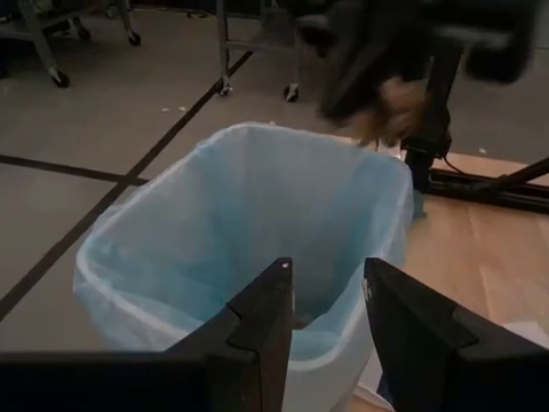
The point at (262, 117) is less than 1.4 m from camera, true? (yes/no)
No.
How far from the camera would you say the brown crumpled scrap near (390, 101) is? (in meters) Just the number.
0.27
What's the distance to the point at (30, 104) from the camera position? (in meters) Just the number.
2.95
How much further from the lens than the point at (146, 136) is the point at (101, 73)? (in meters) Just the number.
0.83
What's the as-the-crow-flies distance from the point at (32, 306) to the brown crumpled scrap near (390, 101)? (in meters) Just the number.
1.73
